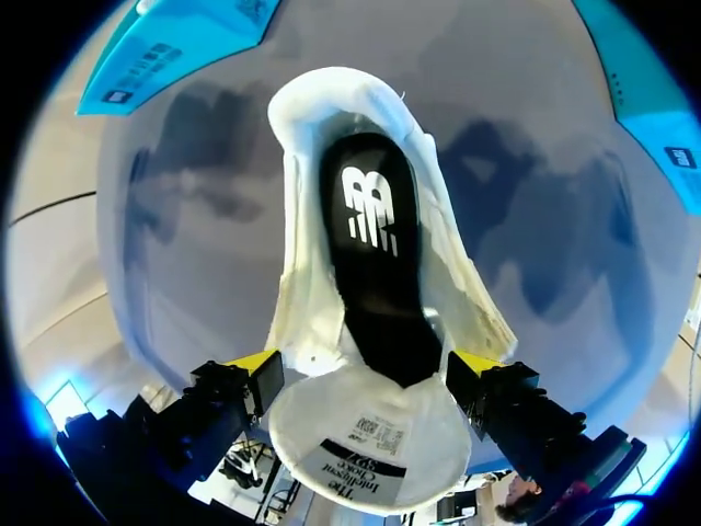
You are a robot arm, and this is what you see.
- Judge whether the spot at pixel (245, 254) lies more than 0.15 m away from the camera. True or false?
= true
- What's the camera depth reading for the spot at pixel (227, 311)? In m, please. Roughly is fine. Number only.
= 0.24
- For the log: distance between the spot at pixel (536, 354) and the spot at pixel (333, 261)? In m, please. Roughly is fine. Number only.
= 0.24
- Does the spot at pixel (219, 241) lie farther from the camera than the spot at pixel (333, 261)? True or false?
= true
- In terms of distance to the camera, which is greater: the spot at pixel (460, 209) or the spot at pixel (536, 354)?
= spot at pixel (536, 354)
- What is the distance between the camera and the spot at pixel (505, 128)? In m, please. Roughly is fine. Number only.
= 0.14
- If I drew a straight line from the spot at pixel (245, 254) to the spot at pixel (505, 128), how long would it be? In m, please. Roughly is fine. Number only.
= 0.27
